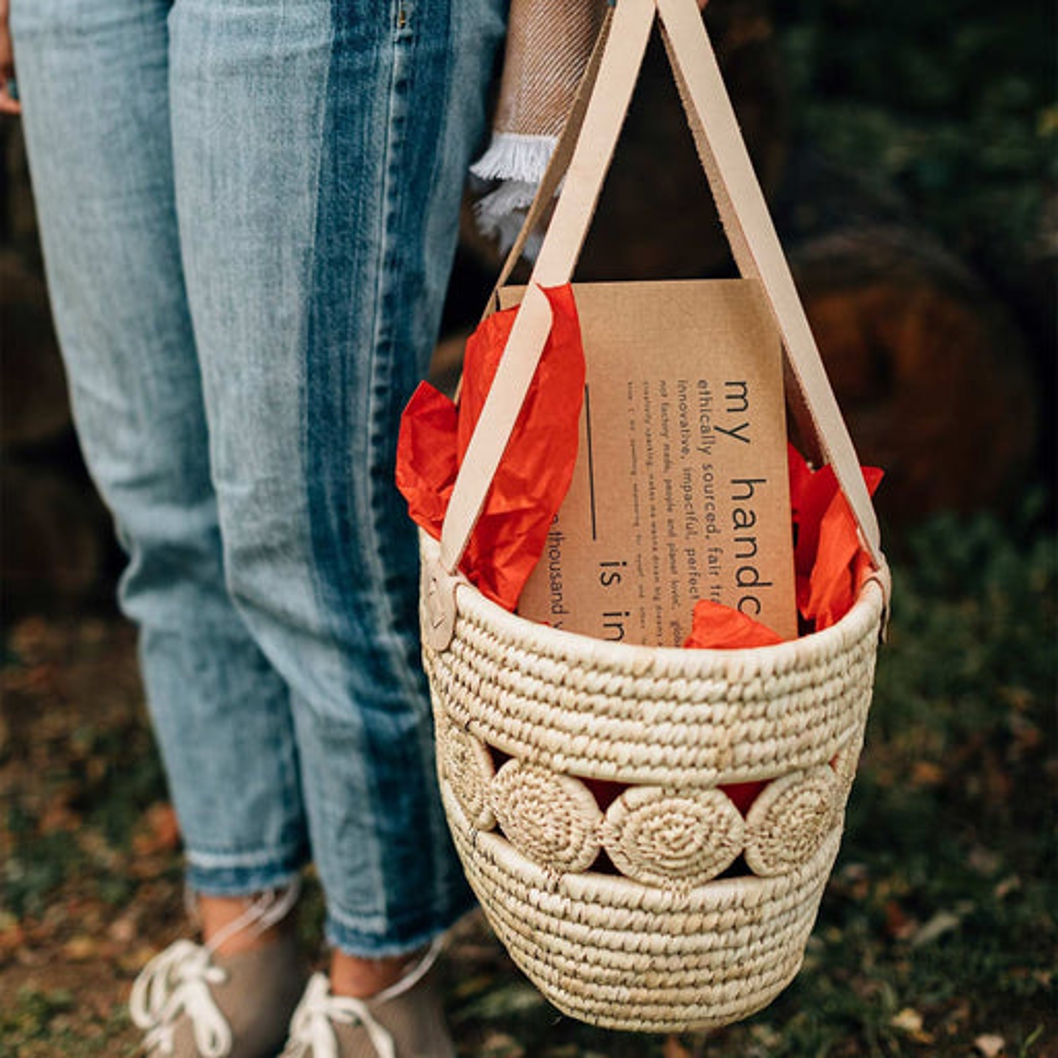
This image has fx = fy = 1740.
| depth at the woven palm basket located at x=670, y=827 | 996 mm |
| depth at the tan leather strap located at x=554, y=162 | 1087 mm |
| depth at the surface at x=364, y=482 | 1195 mm |
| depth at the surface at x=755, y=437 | 1100 mm |
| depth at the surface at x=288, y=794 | 1399 mm |
